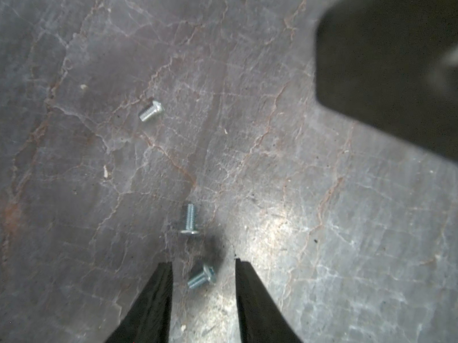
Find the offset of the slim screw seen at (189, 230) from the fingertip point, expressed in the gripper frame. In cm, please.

0.6 cm left, then 1.0 cm up, then 1.8 cm forward

